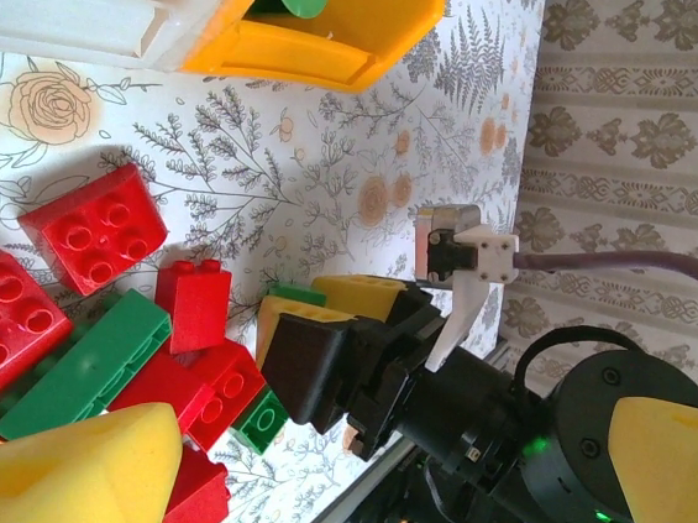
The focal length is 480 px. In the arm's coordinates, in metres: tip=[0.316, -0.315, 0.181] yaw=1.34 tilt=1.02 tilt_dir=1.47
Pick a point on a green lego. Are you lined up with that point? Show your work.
Green lego: at (80, 369)
Where the gripper would land if lowered straight down: (43, 275)
Offset right in the image: about 0.000 m
Offset up in the image: about -0.036 m
Image right, in the arm's axes = (cos(yaw), sin(yaw)) = (cos(1.34), sin(1.34)) = (0.229, 0.973)
Image up, in the arm's axes = (-sin(yaw), cos(yaw)) = (-0.973, 0.229)
Move = offset right * image right + offset up * image up = 0.000 * (0.229, 0.973) + (-0.036) * (-0.973, 0.229) = (0.035, -0.008) m
Goal = tip + move = (0.316, -0.315) + (0.035, -0.008) = (0.351, -0.323) m
Distance to move = sqrt(0.035^2 + (-0.008)^2) = 0.036 m
Lined up (within 0.02 m)? 0.036 >= 0.02, so no
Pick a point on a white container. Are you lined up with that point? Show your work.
White container: at (74, 10)
Where the gripper would land if lowered straight down: (43, 275)
Offset right in the image: about 0.017 m
Offset up in the image: about 0.084 m
Image right, in the arm's axes = (cos(yaw), sin(yaw)) = (cos(1.34), sin(1.34)) = (0.229, 0.973)
Image up, in the arm's axes = (-sin(yaw), cos(yaw)) = (-0.973, 0.229)
Move = offset right * image right + offset up * image up = 0.017 * (0.229, 0.973) + 0.084 * (-0.973, 0.229) = (-0.078, 0.036) m
Goal = tip + move = (0.316, -0.315) + (-0.078, 0.036) = (0.238, -0.279) m
Distance to move = sqrt((-0.078)^2 + 0.036^2) = 0.086 m
Lined up (within 0.02 m)? 0.086 >= 0.02, so no
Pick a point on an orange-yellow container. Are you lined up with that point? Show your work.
Orange-yellow container: at (346, 22)
Where the gripper would land if lowered straight down: (43, 275)
Offset right in the image: about 0.163 m
Offset up in the image: about 0.091 m
Image right, in the arm's axes = (cos(yaw), sin(yaw)) = (cos(1.34), sin(1.34)) = (0.229, 0.973)
Image up, in the arm's axes = (-sin(yaw), cos(yaw)) = (-0.973, 0.229)
Move = offset right * image right + offset up * image up = 0.163 * (0.229, 0.973) + 0.091 * (-0.973, 0.229) = (-0.051, 0.179) m
Goal = tip + move = (0.316, -0.315) + (-0.051, 0.179) = (0.265, -0.136) m
Distance to move = sqrt((-0.051)^2 + 0.179^2) = 0.186 m
Lined up (within 0.02 m)? 0.186 >= 0.02, so no
